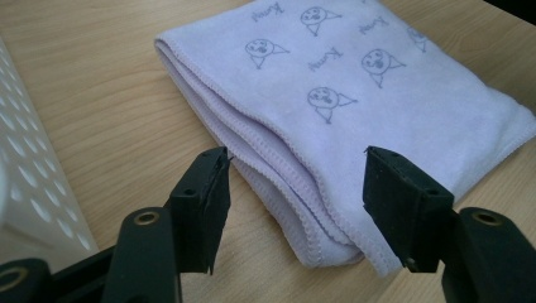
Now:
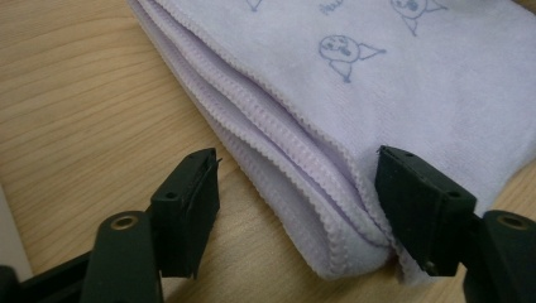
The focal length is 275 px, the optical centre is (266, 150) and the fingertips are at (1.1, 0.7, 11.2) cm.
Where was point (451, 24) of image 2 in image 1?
[408, 78]
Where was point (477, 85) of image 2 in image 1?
[425, 125]
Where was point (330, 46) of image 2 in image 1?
[316, 96]
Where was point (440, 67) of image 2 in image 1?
[399, 111]
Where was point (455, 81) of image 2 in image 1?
[410, 122]
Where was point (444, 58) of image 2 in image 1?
[402, 104]
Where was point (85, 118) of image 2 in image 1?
[132, 151]
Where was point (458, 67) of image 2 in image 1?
[412, 111]
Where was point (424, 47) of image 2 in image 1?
[387, 96]
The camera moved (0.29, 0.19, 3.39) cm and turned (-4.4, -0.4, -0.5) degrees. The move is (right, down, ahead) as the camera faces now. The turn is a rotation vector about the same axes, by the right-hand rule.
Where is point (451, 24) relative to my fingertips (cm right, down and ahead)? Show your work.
Match in image 1: (408, 78)
Lens distortion: small
With the camera's turn undone = (408, 78) rotated by (4.4, 0.4, 0.5) degrees = (415, 56)
Parallax in x = 415 − 451 = -36 px
Pixels from centre = 415 − 266 = 149 px
Depth = (focal length × move right − pixels from centre × move ahead) ÷ parallax = (275 × 0.29 − 149 × 3.39) ÷ (-36) = (79.75 − 505.11) ÷ (-36) = -425.36 ÷ (-36) = 11.8 cm
Right of the camera ≈ 8.1 cm
Down from the camera ≈ -5.5 cm
Offset = (right, down, depth) − fingertips = (8.1, -5.5, 11.8) − (1.1, 0.7, 11.2) = (7.0, -6.2, 0.6) cm
Between the fingers? no
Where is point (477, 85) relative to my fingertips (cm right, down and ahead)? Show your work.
Match in image 1: (425, 125)
Lens distortion: small
With the camera's turn undone = (425, 125) rotated by (4.4, 0.4, 0.5) degrees = (429, 105)
Parallax in x = 429 − 477 = -48 px
Pixels from centre = 429 − 266 = 163 px
Depth = (focal length × move right − pixels from centre × move ahead) ÷ parallax = (275 × 0.29 − 163 × 3.39) ÷ (-48) = (79.75 − 552.57) ÷ (-48) = -472.82 ÷ (-48) = 9.9 cm
Right of the camera = (x − centre x) × depth ÷ focal length = (477 − 266) × 9.9 ÷ 275 = 7.6 cm
Down from the camera = (y − centre y) × depth ÷ focal length = (85 − 150) × 9.9 ÷ 275 = -2.3 cm
Offset = (right, down, depth) − fingertips = (7.6, -2.3, 9.9) − (1.1, 0.7, 11.2) = (6.5, -3.0, -1.3) cm
Between the fingers? no
